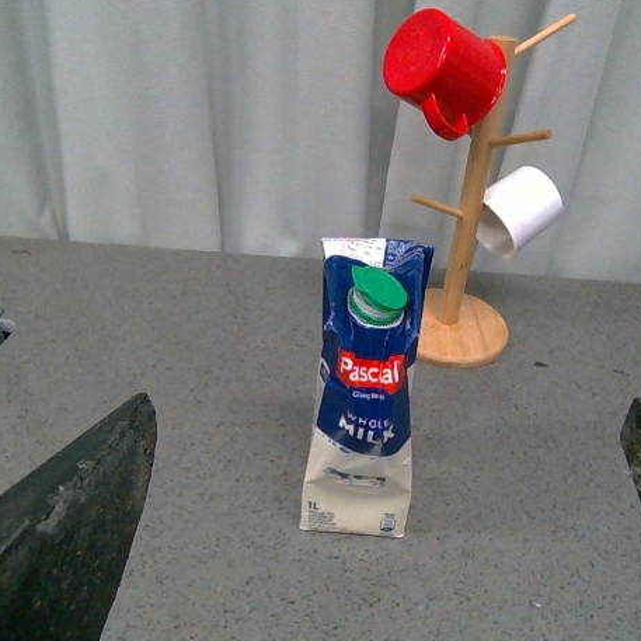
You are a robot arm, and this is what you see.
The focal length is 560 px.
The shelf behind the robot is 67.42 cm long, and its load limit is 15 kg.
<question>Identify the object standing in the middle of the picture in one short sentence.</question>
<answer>It is a carton of whole milk.</answer>
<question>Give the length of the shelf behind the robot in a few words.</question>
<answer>67.42 cm</answer>
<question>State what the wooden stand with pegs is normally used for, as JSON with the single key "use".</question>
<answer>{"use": "hanging mugs"}</answer>
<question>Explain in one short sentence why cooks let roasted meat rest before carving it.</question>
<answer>Resting helps the meat keep its juices when it is cut.</answer>
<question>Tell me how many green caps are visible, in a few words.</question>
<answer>One green cap</answer>
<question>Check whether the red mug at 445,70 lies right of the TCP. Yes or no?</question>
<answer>yes</answer>
